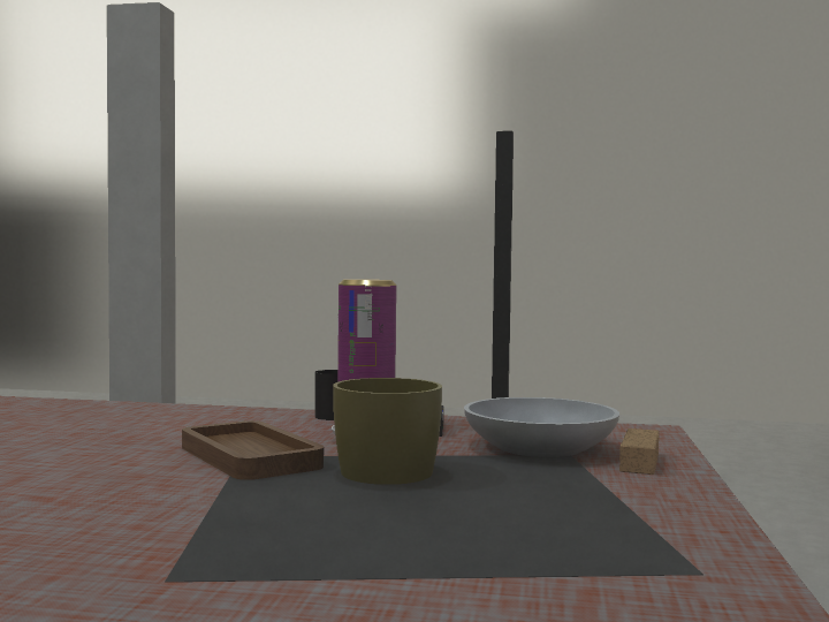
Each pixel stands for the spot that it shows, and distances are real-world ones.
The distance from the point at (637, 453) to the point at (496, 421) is 10 cm.
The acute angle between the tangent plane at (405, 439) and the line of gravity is 6 deg.
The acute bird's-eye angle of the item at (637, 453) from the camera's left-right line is 71 deg.
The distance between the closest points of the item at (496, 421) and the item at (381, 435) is 5 cm.
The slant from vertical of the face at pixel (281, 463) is 0 deg.
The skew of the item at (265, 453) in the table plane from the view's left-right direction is 55 deg.
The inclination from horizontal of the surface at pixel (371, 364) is 90 deg.
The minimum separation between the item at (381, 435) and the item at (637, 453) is 13 cm.
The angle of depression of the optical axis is 3 deg.
